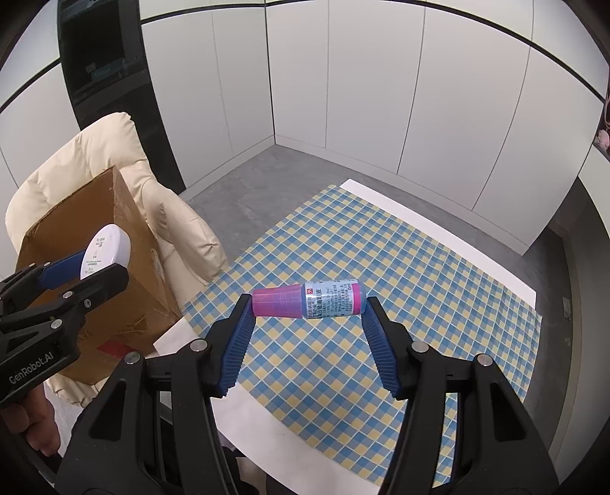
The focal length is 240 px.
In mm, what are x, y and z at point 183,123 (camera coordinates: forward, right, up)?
(962, -622, 591)

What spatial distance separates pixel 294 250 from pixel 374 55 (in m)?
1.028

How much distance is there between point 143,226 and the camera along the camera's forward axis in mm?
376

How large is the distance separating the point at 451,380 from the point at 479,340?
0.358 m

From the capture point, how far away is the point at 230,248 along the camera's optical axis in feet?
3.362

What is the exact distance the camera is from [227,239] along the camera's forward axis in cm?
105.7

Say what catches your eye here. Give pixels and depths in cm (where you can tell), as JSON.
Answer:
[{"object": "dark panel", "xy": [99, 57]}, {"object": "tabletop", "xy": [267, 423], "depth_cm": 23.7}, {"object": "small pink bottle", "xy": [309, 300], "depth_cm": 10.9}]

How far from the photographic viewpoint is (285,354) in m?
0.303

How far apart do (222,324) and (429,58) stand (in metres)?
1.154

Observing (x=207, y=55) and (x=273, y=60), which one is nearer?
(x=207, y=55)

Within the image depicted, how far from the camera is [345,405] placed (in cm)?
25.2

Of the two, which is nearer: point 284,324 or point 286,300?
point 286,300

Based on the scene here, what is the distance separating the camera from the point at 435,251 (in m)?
0.411

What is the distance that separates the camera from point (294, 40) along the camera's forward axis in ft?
3.137

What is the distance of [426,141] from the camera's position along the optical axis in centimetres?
97.3

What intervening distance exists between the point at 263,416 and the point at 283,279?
221 millimetres

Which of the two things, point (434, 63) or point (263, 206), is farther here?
point (263, 206)

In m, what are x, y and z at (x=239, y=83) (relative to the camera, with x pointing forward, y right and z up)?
(1.092, -0.386, 0.903)
